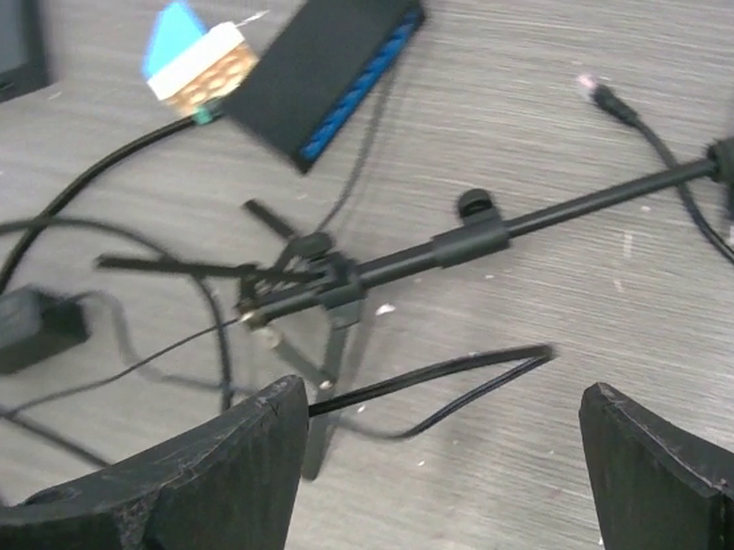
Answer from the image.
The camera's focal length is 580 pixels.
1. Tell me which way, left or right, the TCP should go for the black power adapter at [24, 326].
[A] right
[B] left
B
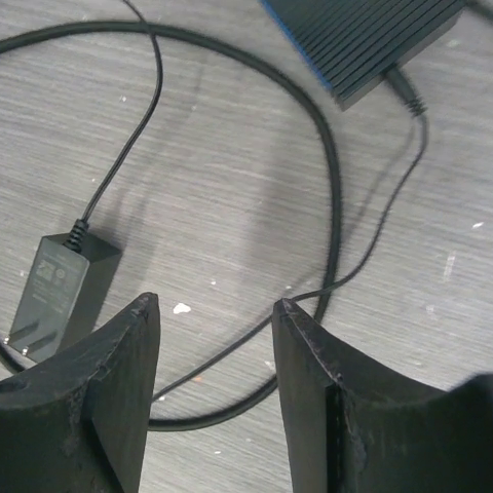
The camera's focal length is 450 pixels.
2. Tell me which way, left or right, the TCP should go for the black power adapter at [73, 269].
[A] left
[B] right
A
